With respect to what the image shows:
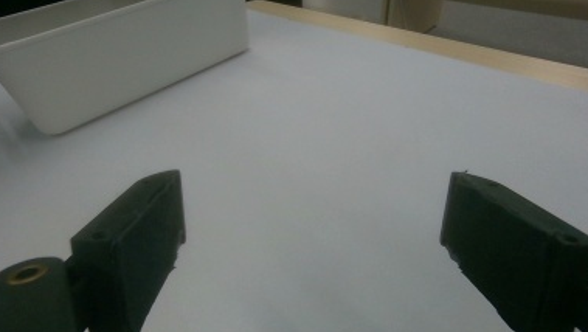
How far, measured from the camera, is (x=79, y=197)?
0.264 metres

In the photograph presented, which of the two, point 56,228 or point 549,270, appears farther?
point 56,228

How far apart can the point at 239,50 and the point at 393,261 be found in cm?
33.1

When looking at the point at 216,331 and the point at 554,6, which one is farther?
the point at 554,6

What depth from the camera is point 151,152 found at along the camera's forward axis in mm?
301

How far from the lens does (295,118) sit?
0.323 meters

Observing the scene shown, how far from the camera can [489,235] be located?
0.267ft

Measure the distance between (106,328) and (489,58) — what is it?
19.09 inches

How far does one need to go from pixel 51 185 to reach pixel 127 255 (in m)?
0.274

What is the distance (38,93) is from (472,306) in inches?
14.89

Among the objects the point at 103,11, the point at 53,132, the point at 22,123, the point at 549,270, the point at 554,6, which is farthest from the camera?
the point at 554,6

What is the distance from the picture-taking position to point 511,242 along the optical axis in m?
0.075

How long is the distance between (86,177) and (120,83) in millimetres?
115

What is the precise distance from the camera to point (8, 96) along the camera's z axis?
15.74 inches

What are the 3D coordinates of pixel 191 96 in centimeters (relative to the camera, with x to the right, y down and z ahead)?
(-11.3, -7.6, 36.8)

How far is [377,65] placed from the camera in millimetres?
388

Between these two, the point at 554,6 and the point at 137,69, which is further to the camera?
the point at 554,6

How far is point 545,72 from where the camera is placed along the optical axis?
391mm

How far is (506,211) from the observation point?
7.7 centimetres

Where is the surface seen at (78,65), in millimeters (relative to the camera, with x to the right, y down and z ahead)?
(-204, -95, 310)

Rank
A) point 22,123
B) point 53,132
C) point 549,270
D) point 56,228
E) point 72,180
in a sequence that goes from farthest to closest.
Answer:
point 22,123 > point 53,132 > point 72,180 > point 56,228 > point 549,270

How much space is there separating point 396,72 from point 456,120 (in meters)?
0.100

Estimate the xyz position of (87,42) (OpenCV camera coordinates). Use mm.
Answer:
(-193, -116, 307)
